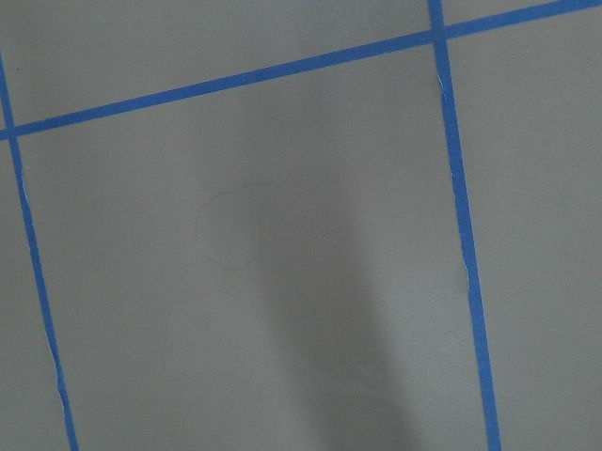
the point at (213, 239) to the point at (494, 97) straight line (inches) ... 10
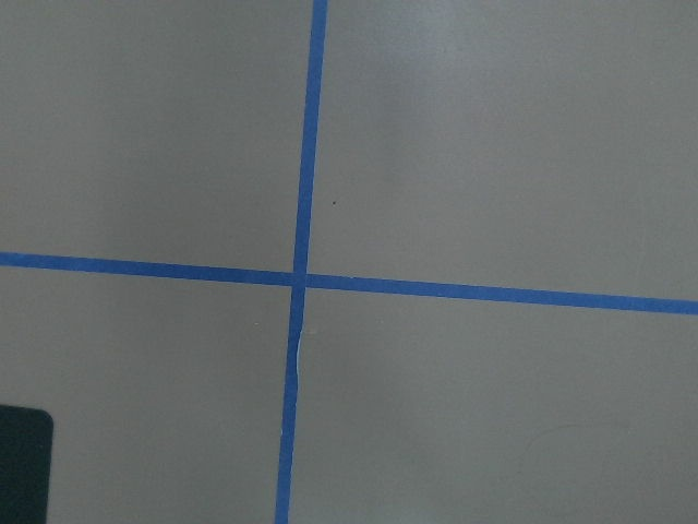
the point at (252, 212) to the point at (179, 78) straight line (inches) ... 4
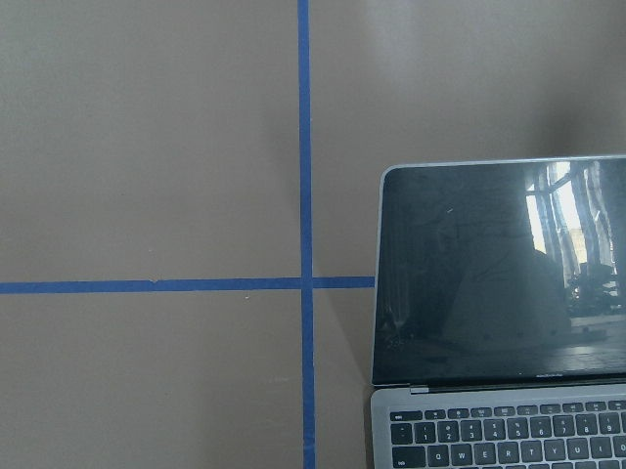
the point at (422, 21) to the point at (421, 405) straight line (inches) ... 14
